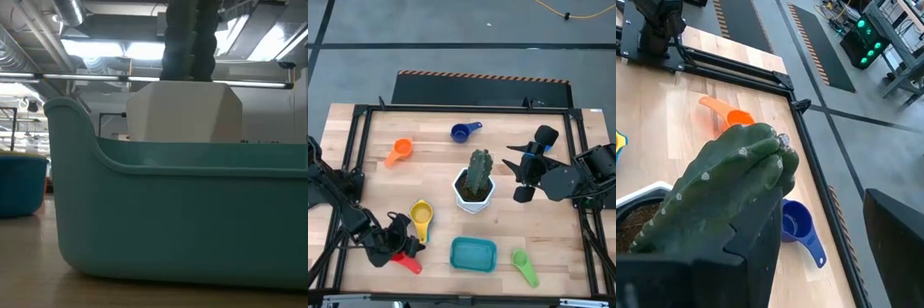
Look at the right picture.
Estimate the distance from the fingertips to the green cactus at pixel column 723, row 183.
That's about 0.081 metres.
